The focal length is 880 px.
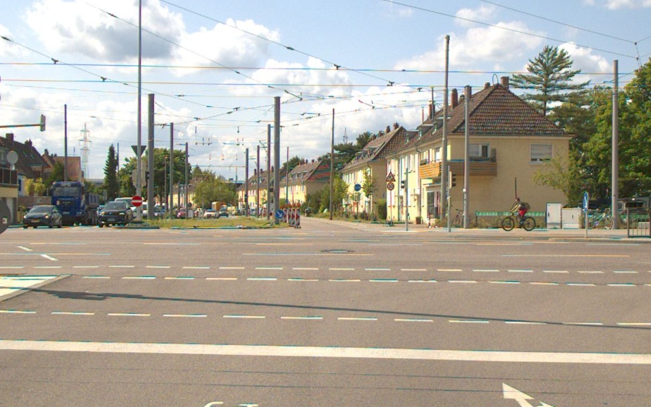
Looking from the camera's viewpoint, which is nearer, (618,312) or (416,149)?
(618,312)

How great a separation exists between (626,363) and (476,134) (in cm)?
5531

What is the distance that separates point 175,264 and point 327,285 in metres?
4.60

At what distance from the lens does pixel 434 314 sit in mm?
11452

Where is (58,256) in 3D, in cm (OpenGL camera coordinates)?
(-595, -112, -1973)

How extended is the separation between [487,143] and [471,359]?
56.0 m

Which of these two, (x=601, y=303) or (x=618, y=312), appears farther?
(x=601, y=303)

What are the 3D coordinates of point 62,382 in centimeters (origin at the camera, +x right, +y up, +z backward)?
(-210, -136, -710)

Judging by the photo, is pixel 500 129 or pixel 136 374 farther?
pixel 500 129

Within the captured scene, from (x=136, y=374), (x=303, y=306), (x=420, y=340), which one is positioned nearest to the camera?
(x=136, y=374)

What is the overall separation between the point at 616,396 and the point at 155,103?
56.0 metres

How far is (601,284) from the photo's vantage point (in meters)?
15.1

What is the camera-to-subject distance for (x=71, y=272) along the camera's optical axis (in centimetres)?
1582

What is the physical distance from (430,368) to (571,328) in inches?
124

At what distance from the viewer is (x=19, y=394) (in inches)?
262

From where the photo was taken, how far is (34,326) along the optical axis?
986cm

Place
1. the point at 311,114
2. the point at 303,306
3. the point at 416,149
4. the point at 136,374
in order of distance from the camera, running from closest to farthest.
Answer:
the point at 136,374 → the point at 303,306 → the point at 311,114 → the point at 416,149

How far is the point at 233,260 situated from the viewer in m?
18.3

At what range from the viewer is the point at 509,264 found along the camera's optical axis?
18100 millimetres

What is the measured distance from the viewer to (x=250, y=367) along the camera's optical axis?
7800mm

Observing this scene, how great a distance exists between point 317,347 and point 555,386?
2502 mm

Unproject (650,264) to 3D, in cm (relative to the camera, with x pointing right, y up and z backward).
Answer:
(681, -122, -1818)

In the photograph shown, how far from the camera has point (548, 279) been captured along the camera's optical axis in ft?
51.4
